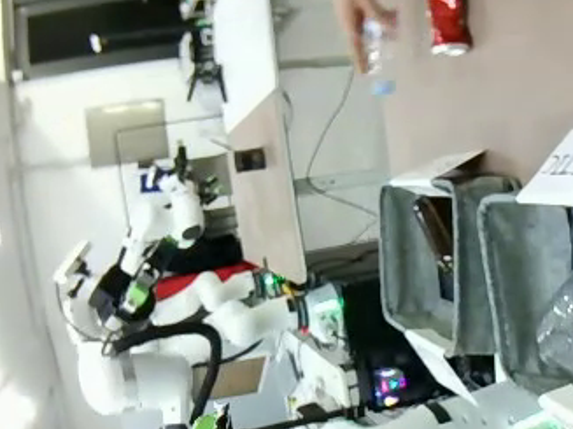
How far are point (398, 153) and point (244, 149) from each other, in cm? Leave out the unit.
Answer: 144
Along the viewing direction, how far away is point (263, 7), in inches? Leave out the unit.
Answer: 78
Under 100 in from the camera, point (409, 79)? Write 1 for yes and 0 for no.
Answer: 1
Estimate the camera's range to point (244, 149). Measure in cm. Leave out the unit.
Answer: 249
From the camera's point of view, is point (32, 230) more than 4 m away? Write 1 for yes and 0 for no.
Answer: 1
